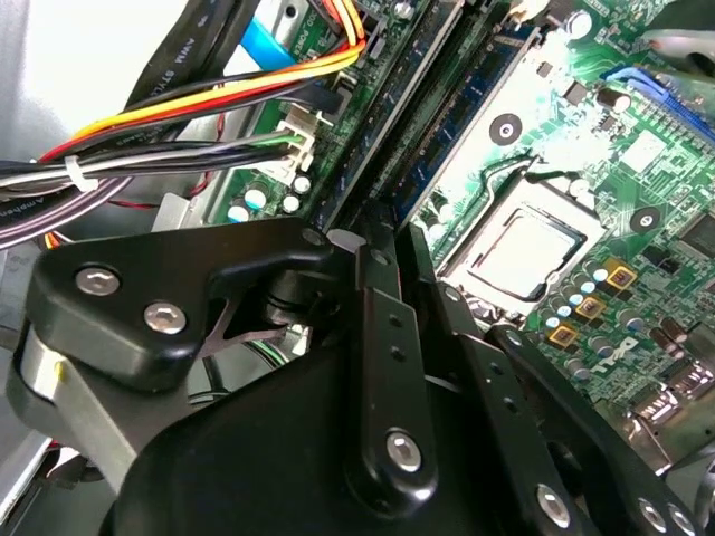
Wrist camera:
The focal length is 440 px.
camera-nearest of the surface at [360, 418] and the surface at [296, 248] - The surface at [360, 418].
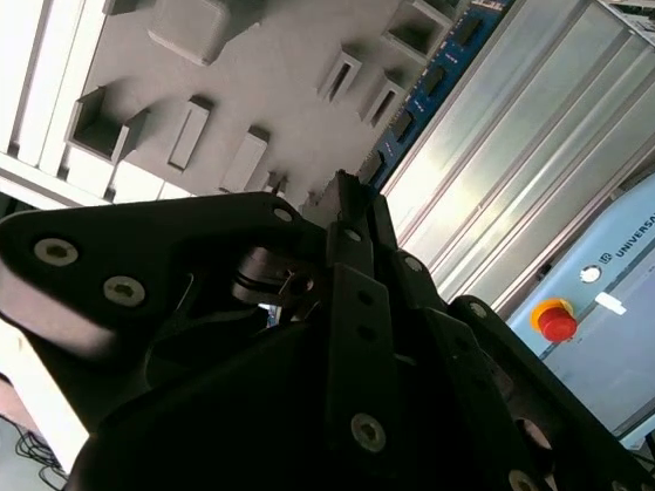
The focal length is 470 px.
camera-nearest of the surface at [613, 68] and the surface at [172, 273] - The surface at [172, 273].
